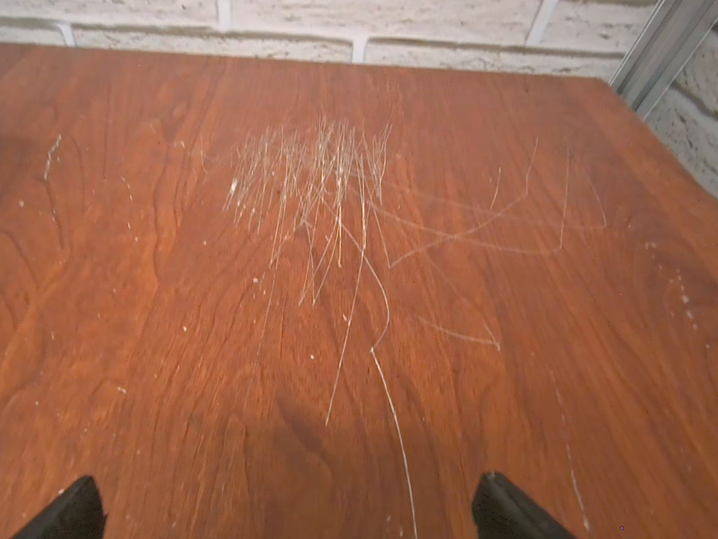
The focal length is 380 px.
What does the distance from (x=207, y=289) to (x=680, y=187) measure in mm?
356

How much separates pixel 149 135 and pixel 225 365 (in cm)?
20.7

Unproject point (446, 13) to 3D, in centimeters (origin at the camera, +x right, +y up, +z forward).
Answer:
(7.9, 23.1, 39.3)

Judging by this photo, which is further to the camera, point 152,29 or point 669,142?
point 669,142

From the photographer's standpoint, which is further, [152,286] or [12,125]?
[12,125]

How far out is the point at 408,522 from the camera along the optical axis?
15.5 cm

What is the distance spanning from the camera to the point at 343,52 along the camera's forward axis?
0.407m

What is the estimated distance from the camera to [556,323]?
0.766 feet

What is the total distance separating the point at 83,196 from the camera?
23.2 centimetres

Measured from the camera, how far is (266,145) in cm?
29.6

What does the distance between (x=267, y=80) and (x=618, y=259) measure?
1.026 feet

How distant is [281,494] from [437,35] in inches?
16.22

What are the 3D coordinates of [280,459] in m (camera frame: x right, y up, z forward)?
(-0.035, -0.077, 0.159)

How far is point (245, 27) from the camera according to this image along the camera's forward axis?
0.379 metres

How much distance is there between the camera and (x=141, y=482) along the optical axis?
0.464 feet

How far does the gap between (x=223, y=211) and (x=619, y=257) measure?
0.257 metres

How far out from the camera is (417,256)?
24.8 cm

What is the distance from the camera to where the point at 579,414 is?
20.1 centimetres

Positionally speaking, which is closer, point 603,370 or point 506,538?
point 506,538

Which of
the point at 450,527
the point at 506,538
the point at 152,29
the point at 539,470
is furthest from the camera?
the point at 152,29

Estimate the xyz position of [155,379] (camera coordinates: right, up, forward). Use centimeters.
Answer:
(-9.9, -5.0, 16.8)

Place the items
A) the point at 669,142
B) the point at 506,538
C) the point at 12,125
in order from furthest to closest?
the point at 669,142 > the point at 12,125 > the point at 506,538

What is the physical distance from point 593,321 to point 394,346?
116mm
